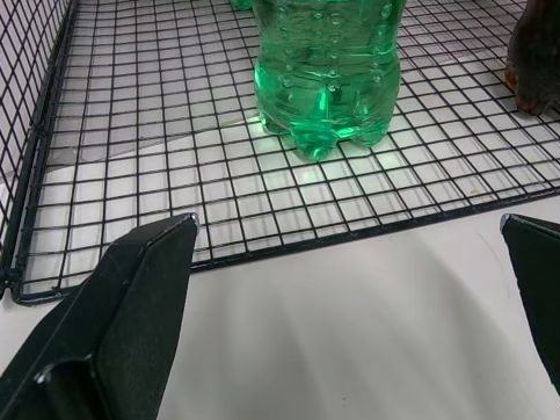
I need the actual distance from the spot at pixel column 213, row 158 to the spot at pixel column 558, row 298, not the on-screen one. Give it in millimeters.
154 mm
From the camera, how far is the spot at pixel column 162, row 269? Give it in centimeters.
8.4 cm
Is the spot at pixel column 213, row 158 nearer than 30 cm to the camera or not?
yes
